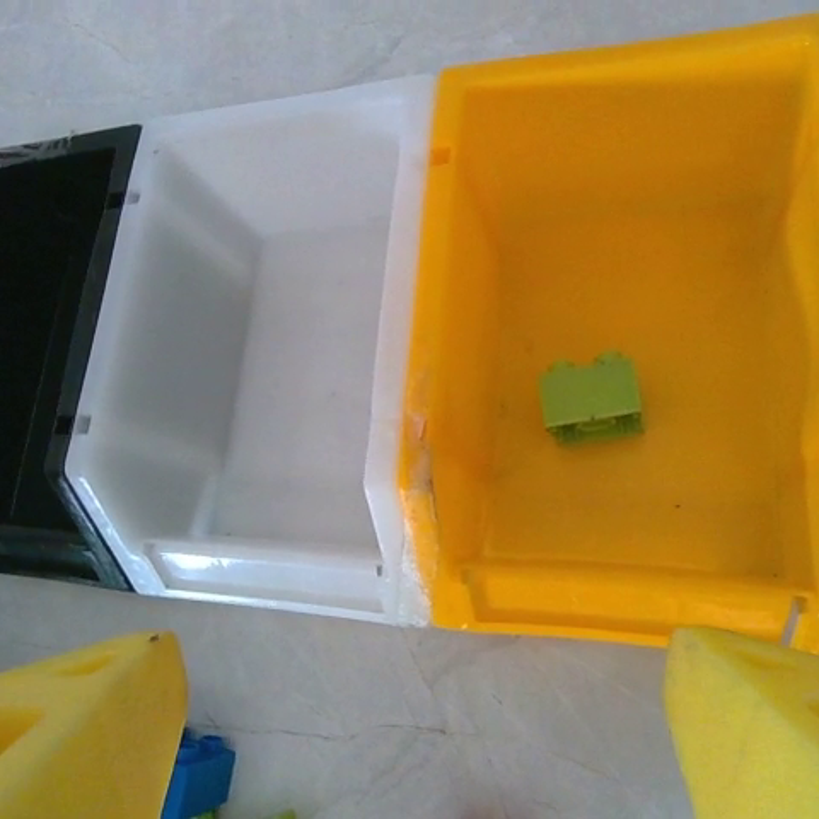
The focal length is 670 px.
> fingertips to the orange-yellow bin at <625, 154>, forward component along the gripper's axis only?
The orange-yellow bin at <625, 154> is 189 mm ahead.
> Quick one: depth of the lime green brick at <592, 396>?
Its depth is about 229 mm.
> Is the gripper currently to the right of the lime green brick at <592, 396>, so that it must move left? Answer yes or no.
no
> Figure out if the end effector must move up or down in its own image frame to point at the orange-yellow bin at <625, 154>.
Looks like up.
